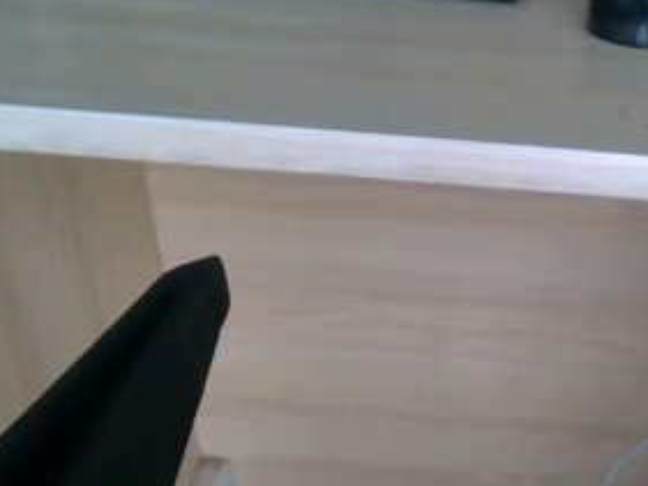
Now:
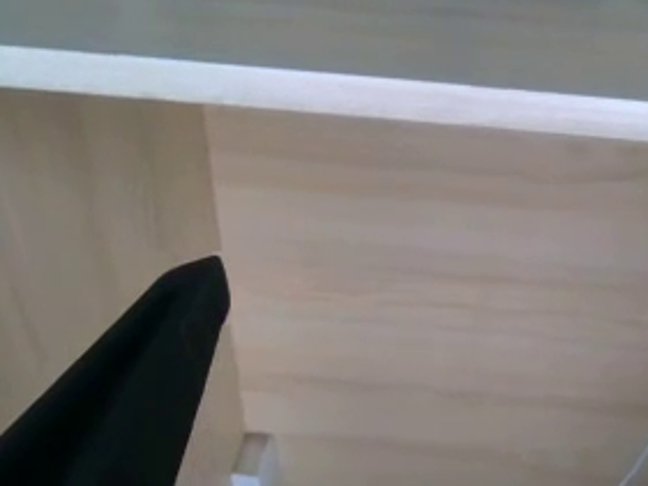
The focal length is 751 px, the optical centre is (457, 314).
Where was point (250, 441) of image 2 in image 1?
[204, 465]
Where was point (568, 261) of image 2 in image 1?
[525, 280]
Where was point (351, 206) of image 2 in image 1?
[295, 225]
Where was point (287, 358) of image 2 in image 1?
[237, 381]
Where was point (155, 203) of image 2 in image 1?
[73, 229]
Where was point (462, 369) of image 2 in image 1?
[419, 392]
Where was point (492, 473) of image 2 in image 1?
out of view
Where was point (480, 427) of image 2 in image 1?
[441, 450]
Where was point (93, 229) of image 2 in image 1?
out of view
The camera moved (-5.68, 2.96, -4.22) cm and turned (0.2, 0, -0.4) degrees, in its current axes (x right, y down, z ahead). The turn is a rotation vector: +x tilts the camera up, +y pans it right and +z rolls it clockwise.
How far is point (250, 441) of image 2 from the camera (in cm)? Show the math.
Same point in image 1: (204, 465)
Lens distortion: small
With the camera's turn undone = (204, 465) rotated by (-0.2, 0, 0.4) degrees = (203, 466)
Parallax in x = 203 - 250 = -47 px
Pixels from centre = 203 - 457 = -254 px
Depth = (focal length × move right - pixels from centre × move ahead) / parallax = (751 × (-5.68) - (-254) × (-4.22)) / (-47) = (-4265.68 - 1071.88) / (-47) = -5337.56 / (-47) = 113.6 cm
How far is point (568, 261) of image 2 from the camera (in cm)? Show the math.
Same point in image 1: (525, 280)
Lens distortion: small
With the camera's turn undone = (525, 280) rotated by (-0.2, 0, 0.4) degrees = (525, 283)
Parallax in x = 525 - 568 = -43 px
Pixels from centre = 525 - 457 = 68 px
Depth = (focal length × move right - pixels from centre × move ahead) / parallax = (751 × (-5.68) - 68 × (-4.22)) / (-43) = (-4265.68 - (-286.96)) / (-43) = -3978.72 / (-43) = 92.5 cm
